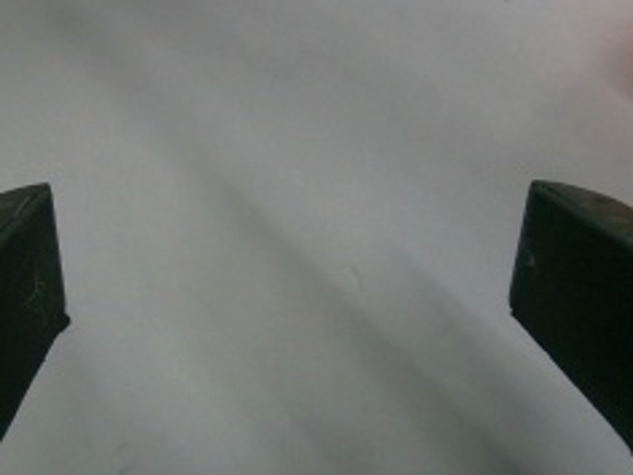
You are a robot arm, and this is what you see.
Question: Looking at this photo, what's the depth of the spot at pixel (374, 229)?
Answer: The camera is 14.0 cm from the spot at pixel (374, 229).

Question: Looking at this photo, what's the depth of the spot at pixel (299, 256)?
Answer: The camera is 13.9 cm from the spot at pixel (299, 256).

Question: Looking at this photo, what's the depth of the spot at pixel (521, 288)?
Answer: The camera is 9.6 cm from the spot at pixel (521, 288).

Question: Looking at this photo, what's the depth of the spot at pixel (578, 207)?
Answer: The camera is 8.4 cm from the spot at pixel (578, 207).

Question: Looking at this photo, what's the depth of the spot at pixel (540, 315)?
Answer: The camera is 9.3 cm from the spot at pixel (540, 315).

